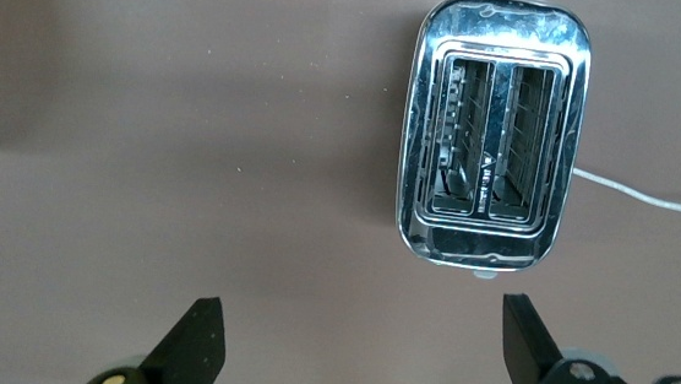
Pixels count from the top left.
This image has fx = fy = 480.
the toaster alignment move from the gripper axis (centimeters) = right 10.1, up 2.6
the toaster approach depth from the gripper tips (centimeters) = 25.8
